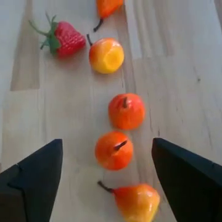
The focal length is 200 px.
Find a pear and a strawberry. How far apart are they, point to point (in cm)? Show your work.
Pear: pixel (138, 198), depth ≈ 14.3 cm
Strawberry: pixel (66, 37), depth ≈ 18.0 cm
Offset in the image plane ≈ 14.1 cm
Depth offset = 18.0 - 14.3 = 3.7 cm
Total distance = √(offset in the image plane² + depth offset²) = √(14.1² + 3.7²) = 14.6 cm
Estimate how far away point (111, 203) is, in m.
0.17
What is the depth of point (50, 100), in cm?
19.6
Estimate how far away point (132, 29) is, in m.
0.20
